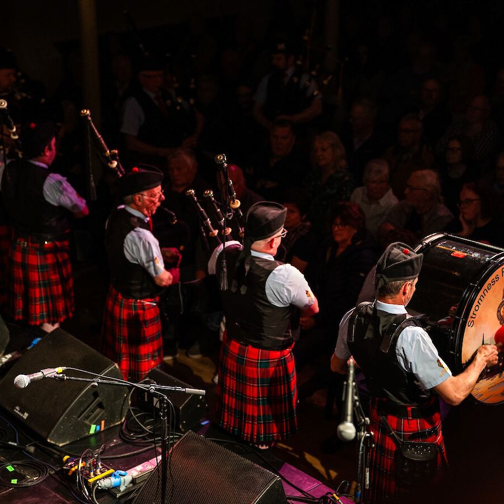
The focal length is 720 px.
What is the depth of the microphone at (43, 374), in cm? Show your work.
Opposite edges: (13, 382), (63, 372)
Actual size across the view ≈ 17.9 cm
Apparent size = √((63 - 13)² + (382 - 372)²) = 51 px
Depth = focal length · actual size / apparent size = 720 · 17.9 / 51 = 252.7 cm
